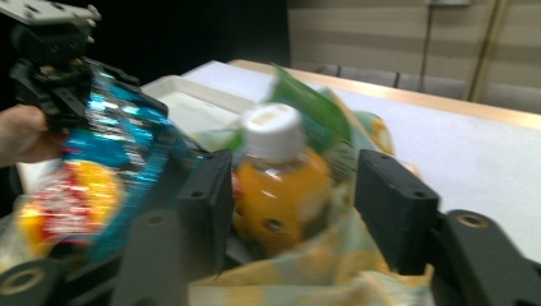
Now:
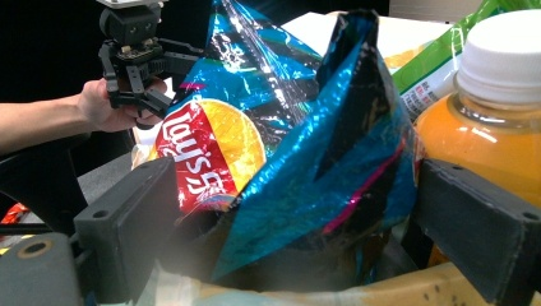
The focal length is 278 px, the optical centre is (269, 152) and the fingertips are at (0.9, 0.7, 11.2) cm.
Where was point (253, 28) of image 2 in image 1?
[120, 107]
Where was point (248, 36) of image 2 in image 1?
[118, 111]
